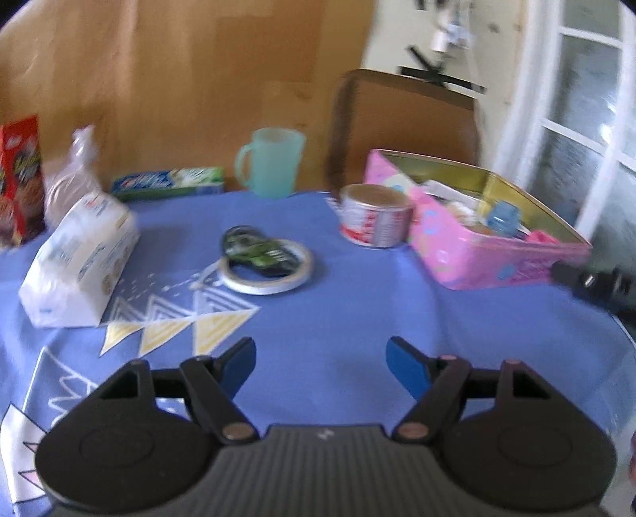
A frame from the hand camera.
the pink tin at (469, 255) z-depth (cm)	27.7
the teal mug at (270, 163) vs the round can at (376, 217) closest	round can
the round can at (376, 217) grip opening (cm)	9.1
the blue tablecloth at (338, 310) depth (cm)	26.3
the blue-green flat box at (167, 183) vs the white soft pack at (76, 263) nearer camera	white soft pack
